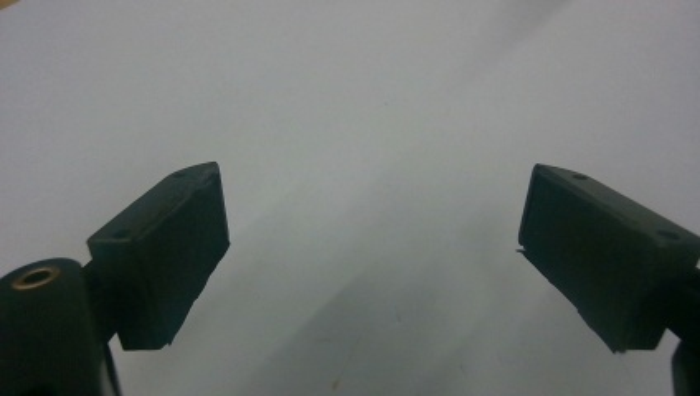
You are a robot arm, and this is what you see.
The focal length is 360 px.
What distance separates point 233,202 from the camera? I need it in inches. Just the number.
6.2
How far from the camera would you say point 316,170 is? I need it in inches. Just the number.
6.3
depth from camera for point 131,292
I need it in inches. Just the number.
2.6
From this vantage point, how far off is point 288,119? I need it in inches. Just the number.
7.2
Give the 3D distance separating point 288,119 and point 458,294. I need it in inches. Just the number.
4.6
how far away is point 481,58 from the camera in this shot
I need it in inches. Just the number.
7.4
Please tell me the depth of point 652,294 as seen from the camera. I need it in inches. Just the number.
2.5
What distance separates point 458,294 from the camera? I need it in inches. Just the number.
4.8
